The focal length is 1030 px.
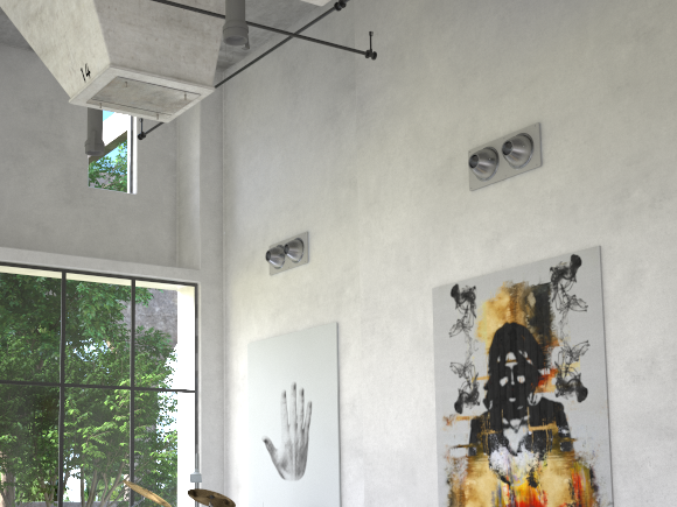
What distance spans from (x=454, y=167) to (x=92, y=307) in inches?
1002

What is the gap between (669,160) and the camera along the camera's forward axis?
31.2 feet

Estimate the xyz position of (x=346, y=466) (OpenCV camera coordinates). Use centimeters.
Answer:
(11, 283, 1347)

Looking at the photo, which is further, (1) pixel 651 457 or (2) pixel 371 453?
(2) pixel 371 453

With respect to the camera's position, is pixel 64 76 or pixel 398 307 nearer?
pixel 64 76

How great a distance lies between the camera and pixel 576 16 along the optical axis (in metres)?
10.6

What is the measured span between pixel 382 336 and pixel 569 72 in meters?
3.75

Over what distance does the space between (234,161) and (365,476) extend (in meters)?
6.50

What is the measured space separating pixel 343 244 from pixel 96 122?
3.84 meters

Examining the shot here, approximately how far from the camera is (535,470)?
10.2 meters

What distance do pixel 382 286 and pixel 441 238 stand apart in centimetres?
115

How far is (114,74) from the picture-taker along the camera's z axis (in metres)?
10.5

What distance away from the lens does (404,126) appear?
12.6 meters

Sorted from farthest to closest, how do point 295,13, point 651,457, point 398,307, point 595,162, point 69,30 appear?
point 295,13, point 398,307, point 69,30, point 595,162, point 651,457

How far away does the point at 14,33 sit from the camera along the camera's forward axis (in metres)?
15.8

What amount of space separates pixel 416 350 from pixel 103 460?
22.9 metres

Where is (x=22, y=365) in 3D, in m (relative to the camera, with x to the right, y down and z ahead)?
(-9.70, 3.41, 30.70)

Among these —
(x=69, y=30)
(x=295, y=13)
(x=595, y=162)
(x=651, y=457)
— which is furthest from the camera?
(x=295, y=13)

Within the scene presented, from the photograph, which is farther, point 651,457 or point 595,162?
point 595,162

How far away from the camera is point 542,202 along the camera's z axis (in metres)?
10.7

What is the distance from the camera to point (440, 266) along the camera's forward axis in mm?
11780

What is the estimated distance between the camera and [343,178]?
47.0 feet

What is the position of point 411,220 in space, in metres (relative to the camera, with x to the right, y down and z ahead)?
(0.85, -0.37, 12.30)
